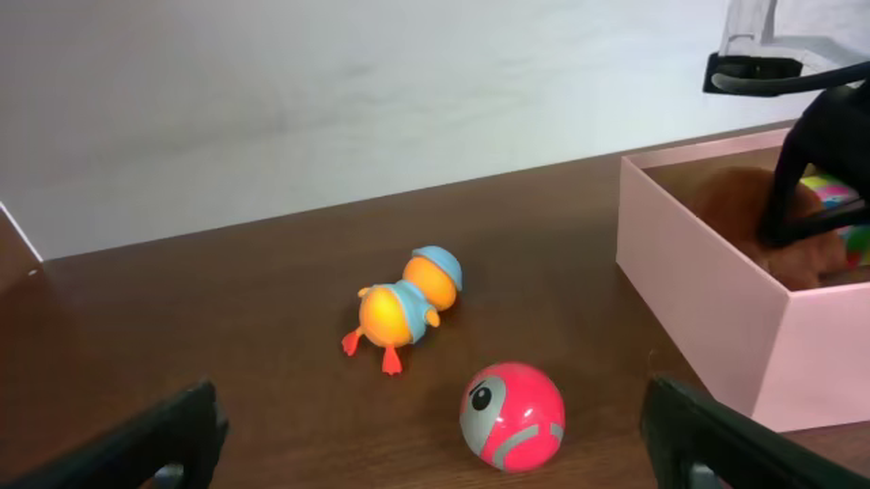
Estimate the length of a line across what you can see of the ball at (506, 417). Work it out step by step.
Real size ≈ 5.5 cm
Endpoints: (460, 417), (563, 417)
Apparent size = 563 - 460 = 103 px
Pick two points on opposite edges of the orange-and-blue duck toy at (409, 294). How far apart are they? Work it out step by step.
Real size ≈ 10.1 cm
Endpoints: (371, 342), (445, 251)
Apparent size = sqrt((445 - 371)^2 + (342 - 251)^2) = 117 px
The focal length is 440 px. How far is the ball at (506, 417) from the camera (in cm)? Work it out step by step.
Depth = focal length * real size / apparent size = 440 * 5.5 / 103 = 23.5 cm
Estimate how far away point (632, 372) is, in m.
0.296
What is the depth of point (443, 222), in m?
0.535
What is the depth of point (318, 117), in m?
0.573
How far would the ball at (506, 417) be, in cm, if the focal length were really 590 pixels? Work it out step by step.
Depth = focal length * real size / apparent size = 590 * 5.5 / 103 = 31.5 cm
